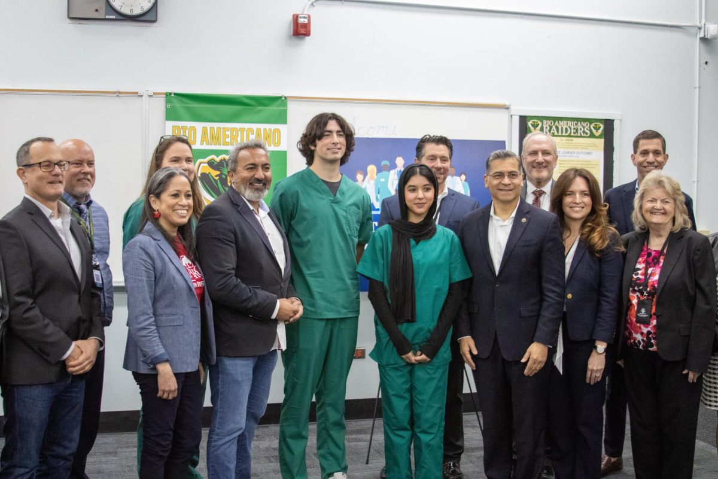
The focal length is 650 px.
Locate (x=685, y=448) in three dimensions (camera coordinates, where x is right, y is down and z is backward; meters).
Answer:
(1.42, 0.91, -2.83)

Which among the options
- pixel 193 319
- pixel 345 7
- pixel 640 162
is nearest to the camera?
pixel 193 319

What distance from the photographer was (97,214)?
2973mm

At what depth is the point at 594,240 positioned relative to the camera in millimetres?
2891

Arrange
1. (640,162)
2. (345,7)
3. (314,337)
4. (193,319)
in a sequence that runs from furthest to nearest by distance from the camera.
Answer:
(345,7) > (640,162) > (314,337) > (193,319)

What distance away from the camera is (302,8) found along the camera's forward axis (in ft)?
14.0

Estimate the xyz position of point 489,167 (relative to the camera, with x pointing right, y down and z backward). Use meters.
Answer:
(0.59, -0.32, -2.94)

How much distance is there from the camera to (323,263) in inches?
117

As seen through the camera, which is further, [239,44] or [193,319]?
[239,44]

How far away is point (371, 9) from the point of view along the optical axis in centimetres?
436

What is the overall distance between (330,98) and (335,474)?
2.41 meters

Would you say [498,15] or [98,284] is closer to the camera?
[98,284]

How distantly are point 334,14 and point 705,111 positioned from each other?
289cm

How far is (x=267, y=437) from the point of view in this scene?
4.03 metres

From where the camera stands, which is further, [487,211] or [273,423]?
[273,423]

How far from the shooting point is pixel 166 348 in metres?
2.39

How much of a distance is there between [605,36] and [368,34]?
5.85 feet

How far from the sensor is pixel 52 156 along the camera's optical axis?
2385 millimetres

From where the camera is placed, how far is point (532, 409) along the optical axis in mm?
2814

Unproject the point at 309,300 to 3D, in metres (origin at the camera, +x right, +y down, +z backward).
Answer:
(-0.22, 0.27, -2.94)

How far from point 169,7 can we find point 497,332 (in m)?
2.89

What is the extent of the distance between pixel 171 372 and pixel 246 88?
7.77ft

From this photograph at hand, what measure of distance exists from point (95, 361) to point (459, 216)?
1.87 m
